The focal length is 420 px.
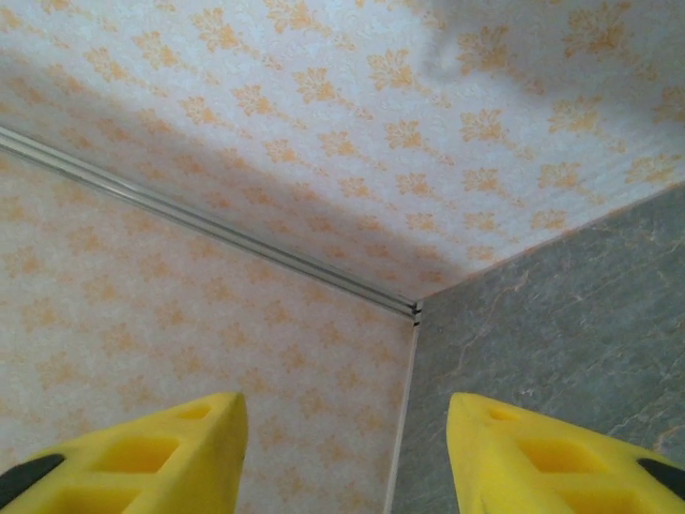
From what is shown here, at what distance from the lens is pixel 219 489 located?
7.6 cm

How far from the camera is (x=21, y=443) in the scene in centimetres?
61.2

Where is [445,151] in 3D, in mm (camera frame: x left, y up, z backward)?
(-126, 130, -531)

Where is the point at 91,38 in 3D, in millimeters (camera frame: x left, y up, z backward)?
(312, 263, -506)

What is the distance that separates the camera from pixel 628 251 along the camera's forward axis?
0.499 m

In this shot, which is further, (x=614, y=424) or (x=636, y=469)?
(x=614, y=424)

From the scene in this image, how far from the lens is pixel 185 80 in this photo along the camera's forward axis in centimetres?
53.0

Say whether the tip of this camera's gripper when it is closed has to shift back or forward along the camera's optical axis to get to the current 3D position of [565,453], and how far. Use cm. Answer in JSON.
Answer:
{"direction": "back", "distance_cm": 2.2}

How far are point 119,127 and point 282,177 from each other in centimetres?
26.3

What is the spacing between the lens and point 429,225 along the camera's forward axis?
26.81 inches

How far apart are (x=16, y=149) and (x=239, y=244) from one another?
411 mm

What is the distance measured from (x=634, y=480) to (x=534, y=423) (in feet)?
0.058

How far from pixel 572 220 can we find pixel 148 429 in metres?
0.622

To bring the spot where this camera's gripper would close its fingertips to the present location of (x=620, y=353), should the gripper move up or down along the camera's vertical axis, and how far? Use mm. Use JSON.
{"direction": "down", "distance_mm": 76}

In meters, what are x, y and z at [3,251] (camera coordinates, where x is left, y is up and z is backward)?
(0.563, 0.004, -0.680)

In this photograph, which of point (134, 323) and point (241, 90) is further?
point (134, 323)

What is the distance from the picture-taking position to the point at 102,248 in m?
0.744

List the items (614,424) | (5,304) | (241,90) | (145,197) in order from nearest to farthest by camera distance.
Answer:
(614,424) < (241,90) < (5,304) < (145,197)

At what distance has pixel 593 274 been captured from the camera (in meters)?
0.531

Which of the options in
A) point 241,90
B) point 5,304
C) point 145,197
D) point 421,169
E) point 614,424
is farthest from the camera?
point 145,197

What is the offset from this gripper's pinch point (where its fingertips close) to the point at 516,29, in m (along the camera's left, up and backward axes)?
(-0.154, 0.239, -0.285)

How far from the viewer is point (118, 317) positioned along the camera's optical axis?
0.720 meters

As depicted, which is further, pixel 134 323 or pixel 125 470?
pixel 134 323

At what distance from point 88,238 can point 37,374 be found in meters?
0.236

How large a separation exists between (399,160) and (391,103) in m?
0.096

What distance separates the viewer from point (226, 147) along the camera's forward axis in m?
0.630

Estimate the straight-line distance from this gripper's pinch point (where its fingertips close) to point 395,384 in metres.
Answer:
0.852
